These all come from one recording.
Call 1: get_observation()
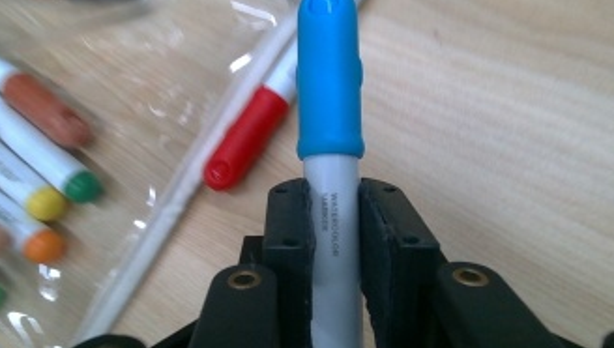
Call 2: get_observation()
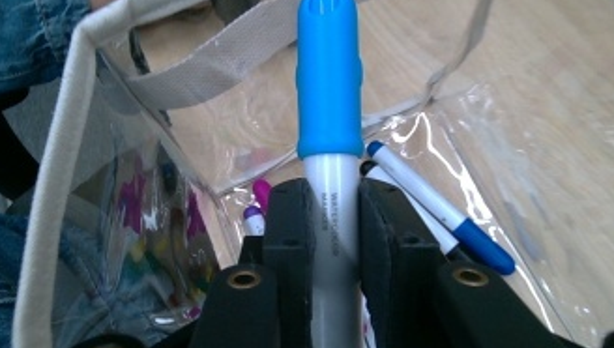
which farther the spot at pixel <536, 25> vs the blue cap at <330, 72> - The spot at pixel <536, 25>
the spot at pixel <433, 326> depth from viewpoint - 7.3 centimeters
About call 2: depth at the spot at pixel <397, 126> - 33.7 centimeters
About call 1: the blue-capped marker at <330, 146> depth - 10.4 centimeters
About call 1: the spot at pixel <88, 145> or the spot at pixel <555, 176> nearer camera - The spot at pixel <555, 176>
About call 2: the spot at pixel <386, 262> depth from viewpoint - 7.8 centimeters
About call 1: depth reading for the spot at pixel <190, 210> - 17.7 centimeters
